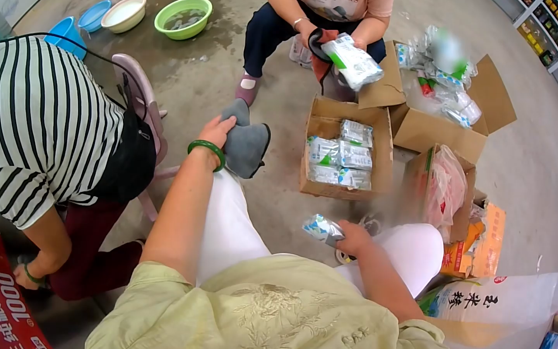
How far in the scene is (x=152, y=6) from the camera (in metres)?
1.169

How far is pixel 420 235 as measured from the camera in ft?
1.540

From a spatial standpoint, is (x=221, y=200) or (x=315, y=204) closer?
(x=221, y=200)

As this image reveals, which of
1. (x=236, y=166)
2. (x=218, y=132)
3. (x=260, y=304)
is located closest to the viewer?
(x=260, y=304)

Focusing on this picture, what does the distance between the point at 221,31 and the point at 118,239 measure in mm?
1194

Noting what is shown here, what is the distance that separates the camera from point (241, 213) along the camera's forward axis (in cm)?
49.3

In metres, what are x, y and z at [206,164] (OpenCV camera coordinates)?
(-0.136, -0.018, 0.433)

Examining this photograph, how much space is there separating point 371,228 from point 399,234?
363mm

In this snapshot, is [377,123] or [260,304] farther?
[377,123]

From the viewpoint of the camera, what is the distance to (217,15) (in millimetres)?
1178

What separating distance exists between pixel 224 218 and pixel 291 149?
596 millimetres

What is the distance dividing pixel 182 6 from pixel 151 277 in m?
1.345

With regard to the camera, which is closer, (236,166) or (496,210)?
(236,166)

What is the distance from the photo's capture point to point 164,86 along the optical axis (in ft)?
3.369

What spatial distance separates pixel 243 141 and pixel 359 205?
2.227ft

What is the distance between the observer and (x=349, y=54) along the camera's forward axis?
54.6 centimetres

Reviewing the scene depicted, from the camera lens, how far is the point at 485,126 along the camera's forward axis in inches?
32.43

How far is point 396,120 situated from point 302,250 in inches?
25.18

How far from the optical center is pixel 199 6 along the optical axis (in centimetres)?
105.2

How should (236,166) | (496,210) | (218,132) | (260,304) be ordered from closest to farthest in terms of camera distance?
1. (260,304)
2. (218,132)
3. (236,166)
4. (496,210)

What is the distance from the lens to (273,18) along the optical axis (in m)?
0.682

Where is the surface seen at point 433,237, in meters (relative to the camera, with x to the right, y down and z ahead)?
(0.361, 0.150, 0.457)

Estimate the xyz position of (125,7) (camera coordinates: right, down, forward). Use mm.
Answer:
(-1004, -1074, 1013)
